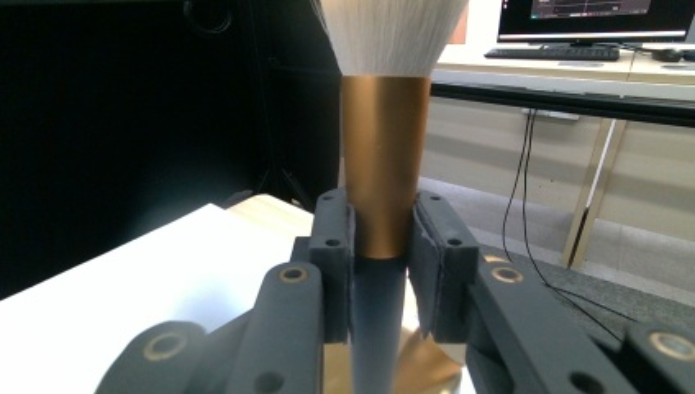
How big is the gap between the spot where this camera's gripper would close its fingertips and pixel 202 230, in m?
0.469

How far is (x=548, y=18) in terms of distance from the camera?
1.367m

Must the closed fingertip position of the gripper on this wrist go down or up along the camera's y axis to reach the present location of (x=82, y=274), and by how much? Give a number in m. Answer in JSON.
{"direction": "down", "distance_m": 0.093}

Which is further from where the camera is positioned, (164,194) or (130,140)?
(164,194)

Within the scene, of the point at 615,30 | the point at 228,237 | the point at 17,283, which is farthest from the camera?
the point at 615,30

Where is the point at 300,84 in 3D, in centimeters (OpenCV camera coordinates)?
(-17.2, -41.4, 132.1)

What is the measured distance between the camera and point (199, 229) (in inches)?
20.73

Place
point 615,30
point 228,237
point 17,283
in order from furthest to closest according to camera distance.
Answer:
point 615,30, point 17,283, point 228,237

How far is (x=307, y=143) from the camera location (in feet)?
4.731

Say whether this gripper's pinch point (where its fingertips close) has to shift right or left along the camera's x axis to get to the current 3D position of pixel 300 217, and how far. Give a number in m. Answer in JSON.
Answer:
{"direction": "left", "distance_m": 0.084}

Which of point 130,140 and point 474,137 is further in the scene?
point 474,137

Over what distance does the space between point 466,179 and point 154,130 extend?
3.847 feet

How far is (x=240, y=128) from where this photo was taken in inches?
57.58

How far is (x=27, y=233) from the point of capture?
3.280ft

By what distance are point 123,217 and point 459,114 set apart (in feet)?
4.104

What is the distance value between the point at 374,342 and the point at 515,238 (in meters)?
1.545

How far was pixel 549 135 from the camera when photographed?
47.04 inches

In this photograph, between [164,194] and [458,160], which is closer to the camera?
[164,194]

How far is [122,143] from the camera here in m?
1.126

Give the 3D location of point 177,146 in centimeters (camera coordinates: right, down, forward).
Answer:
(-60.4, -17.6, 126.8)

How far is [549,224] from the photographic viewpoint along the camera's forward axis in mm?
1382

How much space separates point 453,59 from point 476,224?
682 mm

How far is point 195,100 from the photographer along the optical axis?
128.6 cm

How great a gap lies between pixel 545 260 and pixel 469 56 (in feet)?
2.813

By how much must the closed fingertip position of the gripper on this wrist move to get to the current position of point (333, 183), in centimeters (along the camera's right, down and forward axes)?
(-6.5, -6.2, 137.7)

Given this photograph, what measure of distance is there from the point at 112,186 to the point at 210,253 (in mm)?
881

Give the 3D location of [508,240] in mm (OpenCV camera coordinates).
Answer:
(676, 184, 1485)
